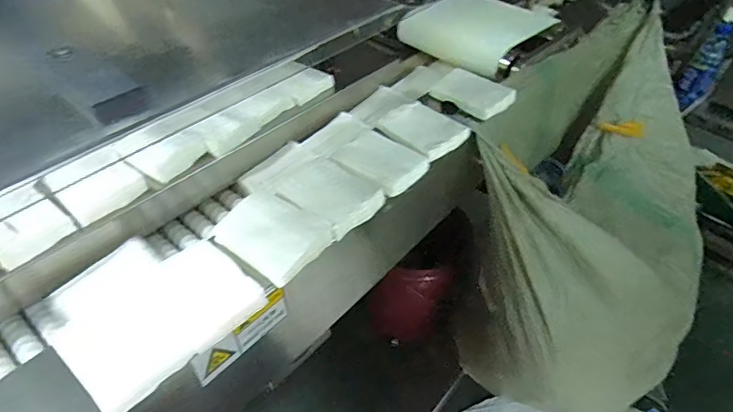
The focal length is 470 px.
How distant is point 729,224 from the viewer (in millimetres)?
1555

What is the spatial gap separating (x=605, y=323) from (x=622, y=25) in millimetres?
586

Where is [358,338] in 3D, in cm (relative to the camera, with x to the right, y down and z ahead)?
(-2.1, 35.4, 126.9)

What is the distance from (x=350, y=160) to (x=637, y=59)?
76.2 cm

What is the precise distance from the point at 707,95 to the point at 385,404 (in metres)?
1.243

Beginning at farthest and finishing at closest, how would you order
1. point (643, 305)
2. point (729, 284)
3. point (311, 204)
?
1. point (729, 284)
2. point (643, 305)
3. point (311, 204)

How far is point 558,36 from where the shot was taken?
2.656 ft

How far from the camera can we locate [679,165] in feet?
3.381

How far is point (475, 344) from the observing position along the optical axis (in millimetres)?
1180

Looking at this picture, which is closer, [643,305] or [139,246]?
[139,246]

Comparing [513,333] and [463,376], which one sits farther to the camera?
[463,376]

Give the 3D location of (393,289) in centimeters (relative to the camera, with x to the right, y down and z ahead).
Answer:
(7.0, 21.8, 123.3)

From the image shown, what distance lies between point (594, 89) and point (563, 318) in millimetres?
476

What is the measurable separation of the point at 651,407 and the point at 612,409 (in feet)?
0.897

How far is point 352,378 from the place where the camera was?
127.1 centimetres

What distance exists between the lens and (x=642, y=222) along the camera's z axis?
975 millimetres

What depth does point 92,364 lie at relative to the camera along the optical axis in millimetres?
384

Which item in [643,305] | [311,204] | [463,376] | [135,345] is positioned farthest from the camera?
[463,376]

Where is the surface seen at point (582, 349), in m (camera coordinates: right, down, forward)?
(0.426, 0.282, 0.933)

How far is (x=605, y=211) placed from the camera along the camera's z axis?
0.978 m

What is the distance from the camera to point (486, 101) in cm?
63.5

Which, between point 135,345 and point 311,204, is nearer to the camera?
point 135,345

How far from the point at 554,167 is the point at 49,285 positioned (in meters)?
0.959
